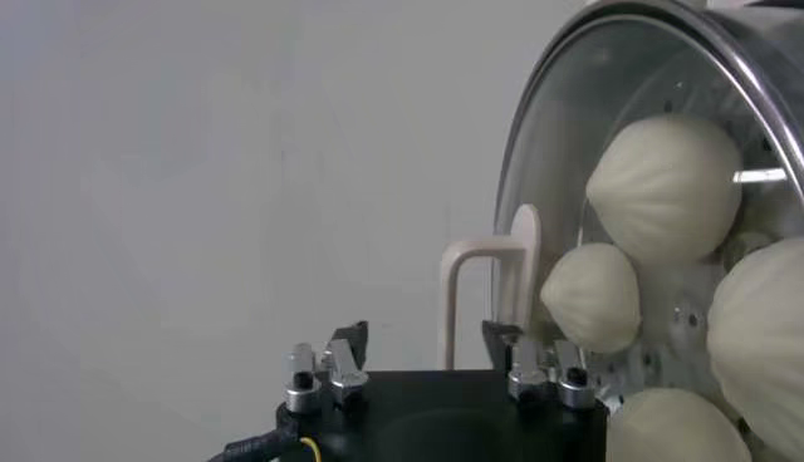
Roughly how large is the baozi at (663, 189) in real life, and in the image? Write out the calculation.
Physical size ≈ 7.1 cm
Edges: (663, 116), (663, 263)
Apparent size = 263 - 116 = 147 px
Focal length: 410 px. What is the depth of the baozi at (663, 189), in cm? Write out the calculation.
Depth = focal length × physical size / apparent size = 410 × 7.1 / 147 = 19.8 cm
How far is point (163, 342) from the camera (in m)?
0.548
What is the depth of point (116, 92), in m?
0.528
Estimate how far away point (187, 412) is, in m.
0.548
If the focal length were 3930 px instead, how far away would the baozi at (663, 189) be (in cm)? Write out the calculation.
Depth = focal length × physical size / apparent size = 3930 × 7.1 / 147 = 189.8 cm
